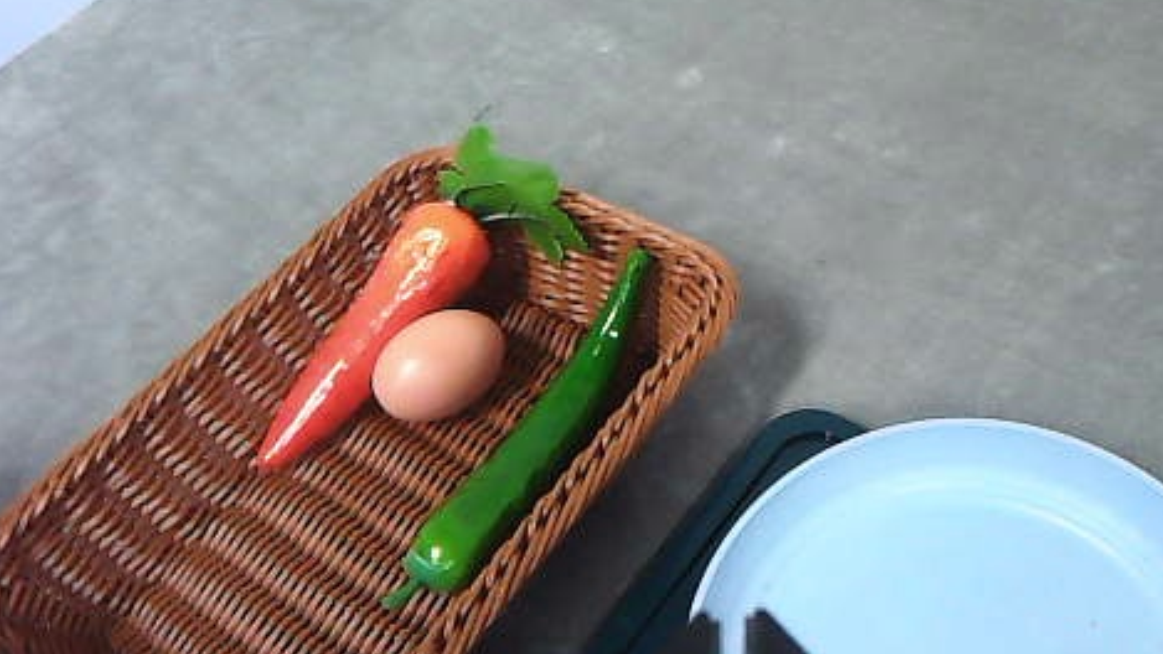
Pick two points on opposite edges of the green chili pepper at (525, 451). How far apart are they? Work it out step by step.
Physical size ~ 14.8 cm
Edges: (422, 587), (639, 304)
Size in pixels = sqrt((639 - 422)**2 + (587 - 304)**2) = 357 px
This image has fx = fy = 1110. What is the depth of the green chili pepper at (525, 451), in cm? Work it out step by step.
Distance = focal length * physical size / size in pixels = 1110 * 14.8 / 357 = 46.0 cm
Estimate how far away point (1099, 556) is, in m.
0.418
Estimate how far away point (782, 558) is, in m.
0.435
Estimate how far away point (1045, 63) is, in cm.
61.4
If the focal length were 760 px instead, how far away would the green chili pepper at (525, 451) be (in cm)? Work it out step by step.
Distance = focal length * physical size / size in pixels = 760 * 14.8 / 357 = 31.5 cm
